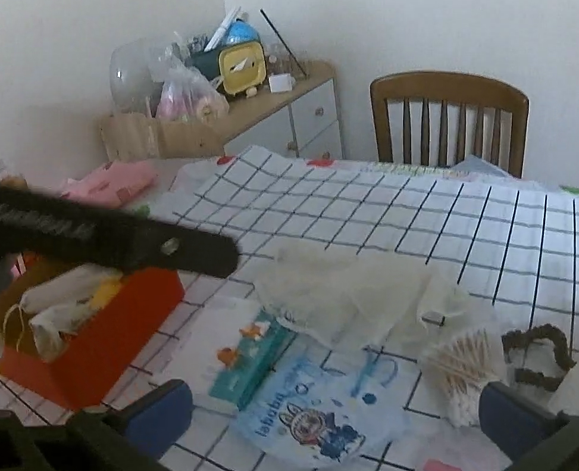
(1) please estimate depth for the tin at (109, 327)
A rough figure will do. Tell me briefly.
Solution: Roughly 37 cm from the viewpoint.
(2) please estimate depth for the gauze cloth at (360, 286)
A rough figure will do. Tell me briefly.
Solution: Roughly 37 cm from the viewpoint.
(3) please estimate depth for the swabs at (460, 358)
A rough figure will do. Tell me briefly.
Solution: Roughly 30 cm from the viewpoint.
(4) please estimate depth for the surface at (93, 426)
A rough figure will do. Tell me briefly.
Solution: Roughly 8 cm from the viewpoint.
(5) please estimate depth for the surface at (368, 185)
A rough figure will do. Tell me briefly.
Solution: Roughly 61 cm from the viewpoint.
